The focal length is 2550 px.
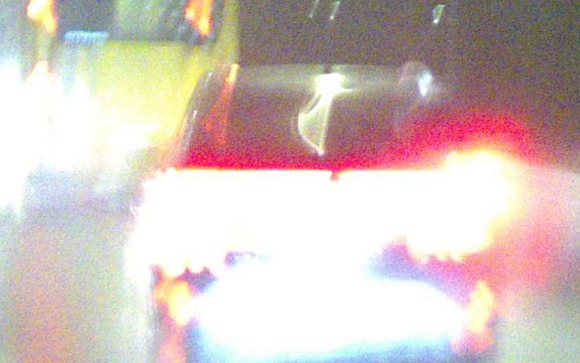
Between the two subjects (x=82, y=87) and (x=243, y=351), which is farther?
(x=82, y=87)

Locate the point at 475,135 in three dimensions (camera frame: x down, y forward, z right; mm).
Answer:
(-206, 11514, 839)

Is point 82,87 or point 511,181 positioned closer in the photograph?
point 511,181

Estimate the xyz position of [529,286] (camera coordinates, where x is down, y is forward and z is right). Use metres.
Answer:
(0.47, 11.50, 1.08)

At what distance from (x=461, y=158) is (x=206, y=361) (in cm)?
145

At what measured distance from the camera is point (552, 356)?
1153cm

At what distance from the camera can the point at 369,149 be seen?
1150cm

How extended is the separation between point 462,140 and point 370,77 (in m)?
0.50

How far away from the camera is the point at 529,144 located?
11.5 m

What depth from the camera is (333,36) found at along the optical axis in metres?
11.5

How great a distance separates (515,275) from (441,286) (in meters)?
0.35

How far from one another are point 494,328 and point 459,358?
21cm

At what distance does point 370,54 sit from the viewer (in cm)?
1146

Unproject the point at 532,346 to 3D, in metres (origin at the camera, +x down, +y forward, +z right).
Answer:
(0.74, 11.50, 1.10)

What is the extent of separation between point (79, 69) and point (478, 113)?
1915 centimetres

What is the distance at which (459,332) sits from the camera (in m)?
11.5

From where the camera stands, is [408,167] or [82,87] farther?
[82,87]

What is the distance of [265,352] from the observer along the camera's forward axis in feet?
37.5

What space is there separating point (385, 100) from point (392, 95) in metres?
0.05

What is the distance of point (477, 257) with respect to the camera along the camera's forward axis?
11.5m

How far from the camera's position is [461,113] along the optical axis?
11.5m
